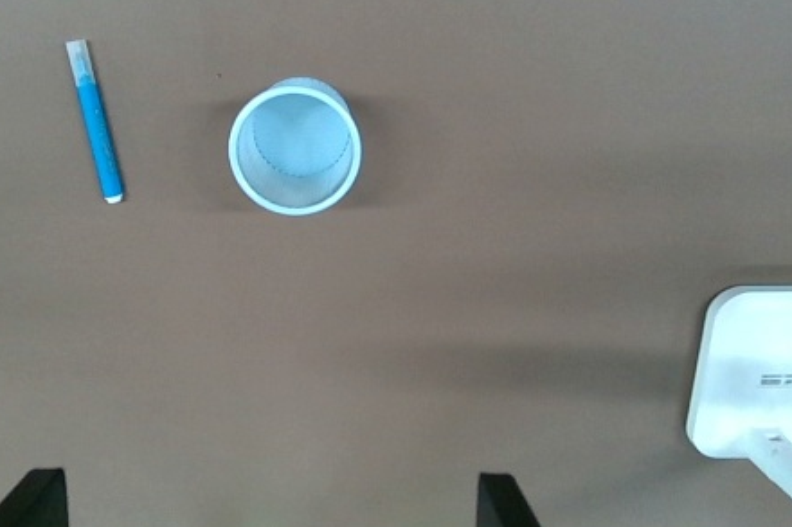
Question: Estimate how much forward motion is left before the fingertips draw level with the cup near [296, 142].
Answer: 0.414m.

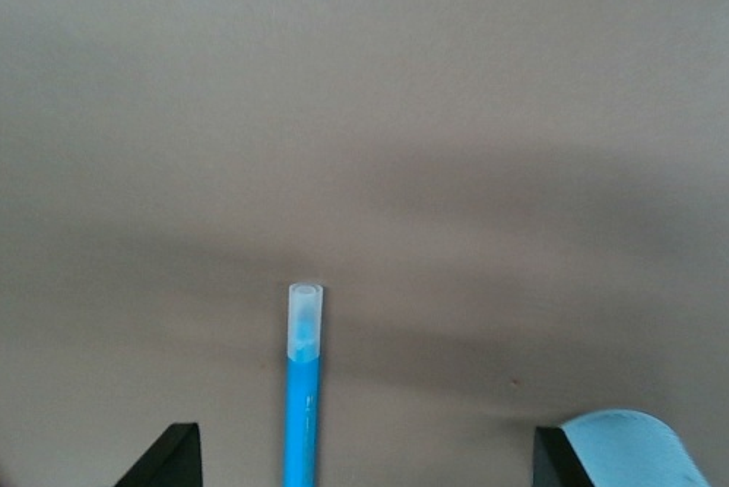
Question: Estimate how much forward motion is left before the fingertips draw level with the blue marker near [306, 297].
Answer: 0.104m.

